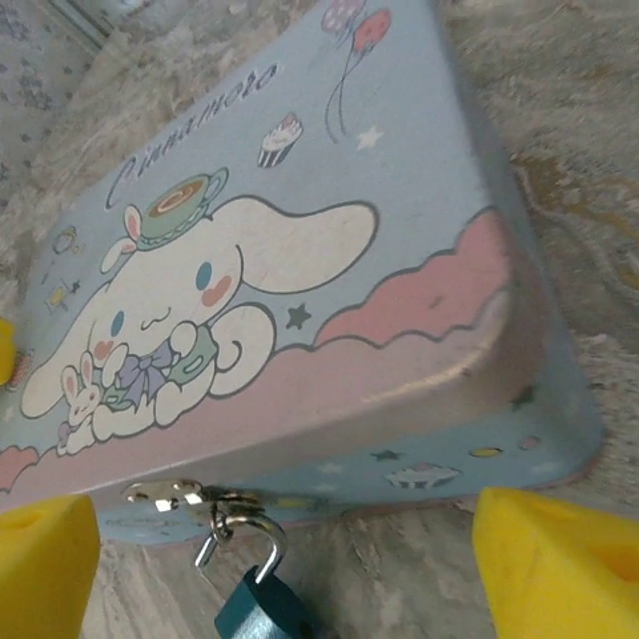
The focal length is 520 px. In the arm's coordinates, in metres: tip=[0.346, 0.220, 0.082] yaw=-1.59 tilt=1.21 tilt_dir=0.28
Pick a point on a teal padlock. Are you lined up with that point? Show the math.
Teal padlock: pixel (258, 610)
Where the gripper would land if lowered straight down: (438, 574)
Gap right in the image ≈ -0.042 m
Gap up in the image ≈ -0.007 m
Image right, in the arm's axes = (cos(yaw), sin(yaw)) = (cos(-1.59), sin(-1.59)) = (-0.019, -1.000)
Image up, in the arm's axes = (-sin(yaw), cos(yaw)) = (1.000, -0.019)
Move = gap right × image right + gap up × image up = -0.042 × (-0.019, -1.000) + (-0.007) × (1.000, -0.019) = (-0.006, 0.042) m
Goal = tip + move = (0.346, 0.220) + (-0.006, 0.042) = (0.340, 0.262) m
Length of the move = √((-0.006)² + 0.042²) = 0.042 m
Lined up (within 0.02 m)? 0.042 ≥ 0.02, so no
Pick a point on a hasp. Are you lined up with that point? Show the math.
Hasp: pixel (201, 503)
Where the gripper would land if lowered straight down: (438, 574)
Gap right in the image ≈ -0.035 m
Gap up in the image ≈ 0.012 m
Image right, in the arm's axes = (cos(yaw), sin(yaw)) = (cos(-1.59), sin(-1.59)) = (-0.019, -1.000)
Image up, in the arm's axes = (-sin(yaw), cos(yaw)) = (1.000, -0.019)
Move = gap right × image right + gap up × image up = -0.035 × (-0.019, -1.000) + 0.012 × (1.000, -0.019) = (0.013, 0.035) m
Goal = tip + move = (0.346, 0.220) + (0.013, 0.035) = (0.359, 0.255) m
Length of the move = √(0.013² + 0.035²) = 0.037 m
Lined up (within 0.02 m)? 0.037 ≥ 0.02, so no
